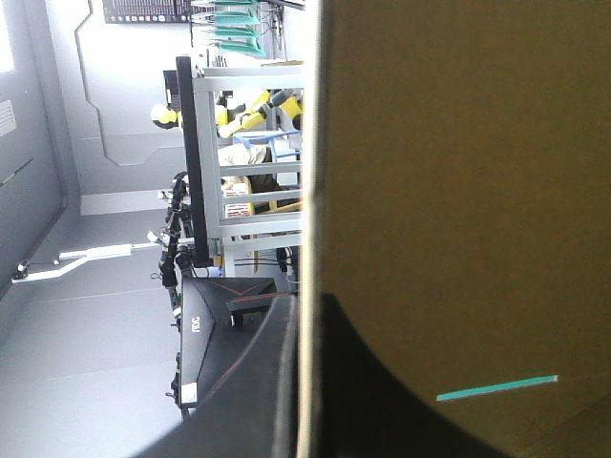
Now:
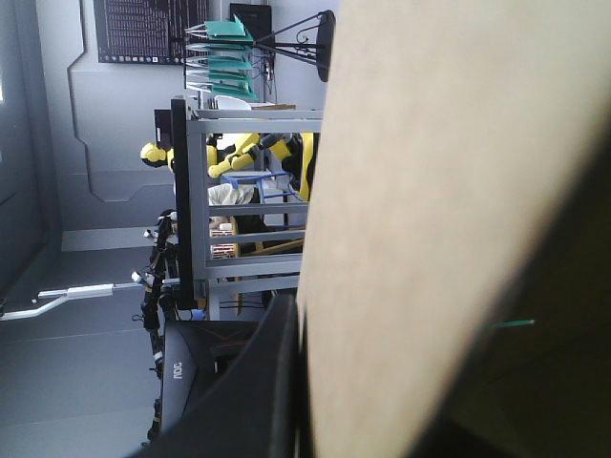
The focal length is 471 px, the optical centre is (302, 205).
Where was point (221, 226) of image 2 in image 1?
[235, 186]
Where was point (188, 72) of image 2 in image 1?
[194, 29]
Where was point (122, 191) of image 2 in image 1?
[136, 154]
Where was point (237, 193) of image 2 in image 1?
[249, 153]
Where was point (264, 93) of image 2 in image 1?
[274, 49]
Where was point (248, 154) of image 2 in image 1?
[259, 112]
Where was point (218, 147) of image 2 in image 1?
[228, 107]
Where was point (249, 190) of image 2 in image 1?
[261, 150]
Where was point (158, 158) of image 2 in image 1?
[169, 120]
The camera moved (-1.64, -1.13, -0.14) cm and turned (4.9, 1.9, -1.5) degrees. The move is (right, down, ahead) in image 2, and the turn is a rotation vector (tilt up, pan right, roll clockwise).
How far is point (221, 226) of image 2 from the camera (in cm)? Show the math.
Match in image 1: (235, 186)
Lens distortion: small
Corrected for the turn = (235, 186) rotated by (-4.9, -1.9, 1.5) degrees = (219, 224)
Shift in x = 219 − 221 = -2 px, too small to triangulate
Depth by eye ≈ 340.1 cm
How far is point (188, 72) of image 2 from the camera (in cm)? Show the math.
Match in image 1: (194, 29)
Lens distortion: small
Corrected for the turn = (194, 29) rotated by (-4.9, -1.9, 1.5) degrees = (185, 70)
Shift in x = 185 − 188 = -3 px, too small to triangulate
Depth by eye ≈ 327.9 cm
